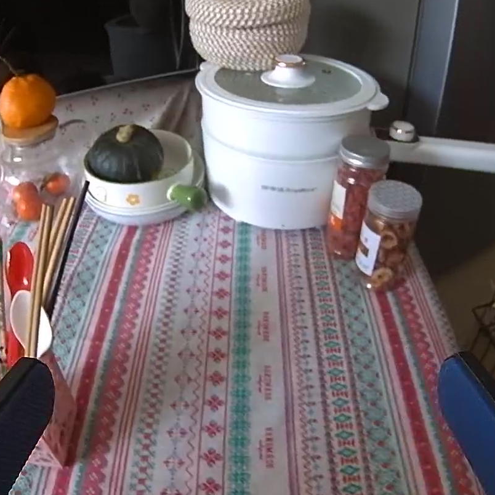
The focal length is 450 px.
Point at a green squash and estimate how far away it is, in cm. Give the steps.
Location: (125, 154)
Opposite edges: (87, 153), (164, 153)
Size in pixels = 164 - 87 = 77 px
Actual size: about 10.5 cm
Distance from the camera = focal length * actual size / size in pixels = 450 * 10.5 / 77 = 61.4 cm
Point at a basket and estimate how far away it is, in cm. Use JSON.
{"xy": [245, 18], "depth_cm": 51.2}
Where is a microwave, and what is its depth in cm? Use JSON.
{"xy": [81, 12], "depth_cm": 61.5}
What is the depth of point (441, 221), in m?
0.83
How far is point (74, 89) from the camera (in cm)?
67.8
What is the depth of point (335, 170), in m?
0.54
